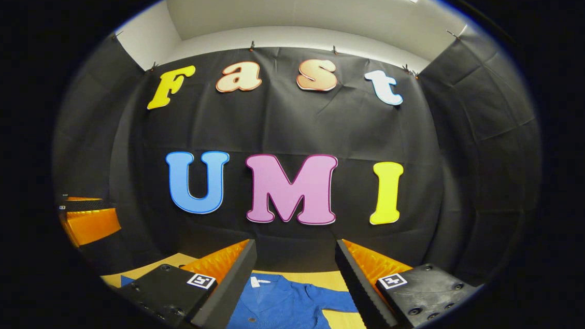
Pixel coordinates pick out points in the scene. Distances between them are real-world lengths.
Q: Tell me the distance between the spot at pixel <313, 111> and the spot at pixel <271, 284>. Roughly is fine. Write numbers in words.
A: Eight hundred forty-two millimetres
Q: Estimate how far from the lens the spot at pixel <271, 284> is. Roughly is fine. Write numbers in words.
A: Four hundred ninety-three millimetres
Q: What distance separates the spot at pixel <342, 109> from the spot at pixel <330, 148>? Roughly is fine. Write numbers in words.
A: Two hundred twenty-one millimetres
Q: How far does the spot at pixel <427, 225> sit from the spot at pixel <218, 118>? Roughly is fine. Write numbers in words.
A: One thousand one hundred ninety-six millimetres
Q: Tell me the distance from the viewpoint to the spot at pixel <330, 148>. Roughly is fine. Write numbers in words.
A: Six hundred forty-seven millimetres
